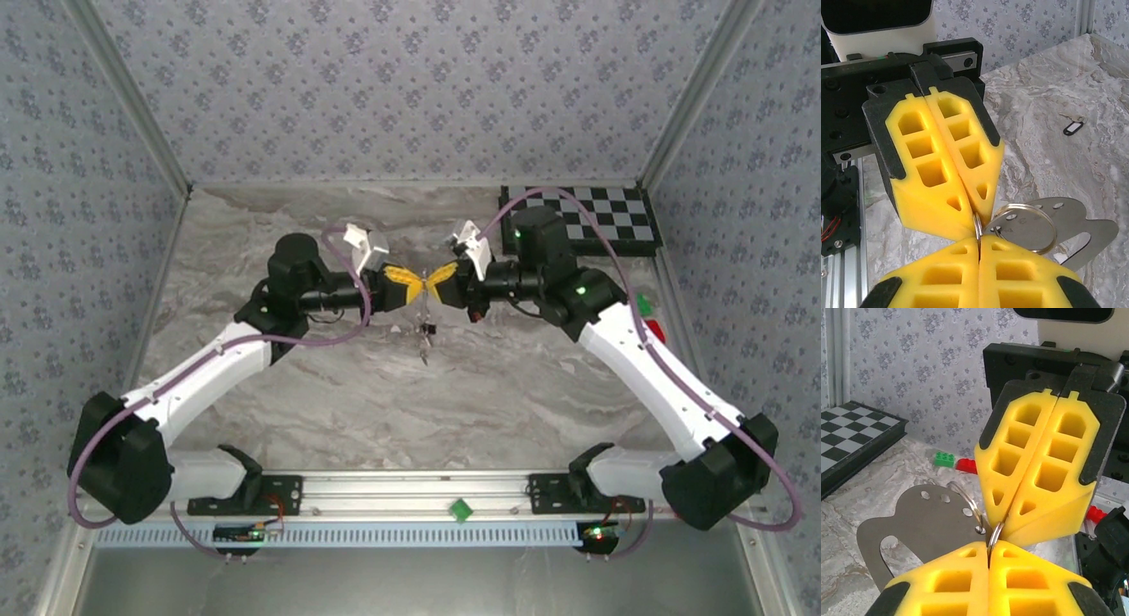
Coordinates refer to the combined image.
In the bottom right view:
[request] Tell me how far into the scene the spot at pixel [854, 423] sits, measured from the camera.
A. 63 centimetres B. 119 centimetres C. 17 centimetres D. 33 centimetres
[reply] A. 63 centimetres
[request] I need the actual distance from the spot at pixel [979, 376] to the spot at pixel [997, 522], not the on-screen one.
A. 107 centimetres B. 37 centimetres C. 63 centimetres
[reply] C. 63 centimetres
[request] Which of the spot at pixel [838, 428] or the spot at pixel [827, 586] is the shorter distance from the camera?
A. the spot at pixel [827, 586] B. the spot at pixel [838, 428]
[reply] A. the spot at pixel [827, 586]
[request] What's the distance to the spot at pixel [979, 376] from the camera position?
A. 36 centimetres B. 67 centimetres
[reply] B. 67 centimetres
